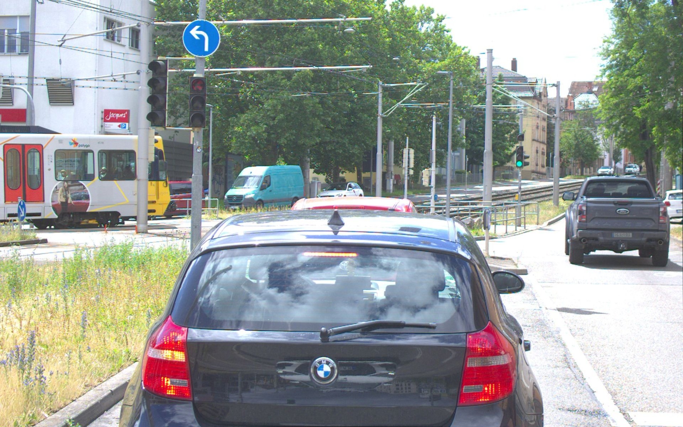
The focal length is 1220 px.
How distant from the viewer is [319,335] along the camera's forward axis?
431 cm

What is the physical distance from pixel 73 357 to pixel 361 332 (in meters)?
5.64

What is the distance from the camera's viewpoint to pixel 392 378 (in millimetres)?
4307

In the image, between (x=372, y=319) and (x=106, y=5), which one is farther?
(x=106, y=5)

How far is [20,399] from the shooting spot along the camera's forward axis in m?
7.51

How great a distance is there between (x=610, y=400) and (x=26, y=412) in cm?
429

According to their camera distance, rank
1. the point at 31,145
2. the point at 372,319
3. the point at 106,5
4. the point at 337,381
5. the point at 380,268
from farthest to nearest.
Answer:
the point at 106,5 > the point at 31,145 > the point at 372,319 > the point at 380,268 > the point at 337,381

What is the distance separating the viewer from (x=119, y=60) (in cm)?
6978

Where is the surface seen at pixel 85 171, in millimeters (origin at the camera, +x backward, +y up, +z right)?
(-46823, 1451, -9761)

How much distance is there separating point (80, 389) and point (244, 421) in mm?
4215

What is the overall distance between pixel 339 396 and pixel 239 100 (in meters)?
71.9

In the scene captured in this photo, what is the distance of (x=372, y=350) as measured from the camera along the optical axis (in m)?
4.45

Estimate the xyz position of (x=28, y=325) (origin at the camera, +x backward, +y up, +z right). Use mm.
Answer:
(-11509, -1092, -2930)

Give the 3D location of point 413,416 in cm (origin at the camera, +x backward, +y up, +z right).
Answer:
(-440, -74, 27)

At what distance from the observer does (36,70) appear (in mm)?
69703

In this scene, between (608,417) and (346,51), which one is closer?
(608,417)

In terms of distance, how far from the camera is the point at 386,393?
437 centimetres

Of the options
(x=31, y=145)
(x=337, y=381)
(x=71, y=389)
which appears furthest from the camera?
(x=31, y=145)

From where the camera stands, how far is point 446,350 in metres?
4.45

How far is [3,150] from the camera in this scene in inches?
1765

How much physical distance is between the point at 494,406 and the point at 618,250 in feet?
68.1

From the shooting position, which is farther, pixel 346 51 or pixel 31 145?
pixel 346 51

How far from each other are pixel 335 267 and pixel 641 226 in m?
20.0
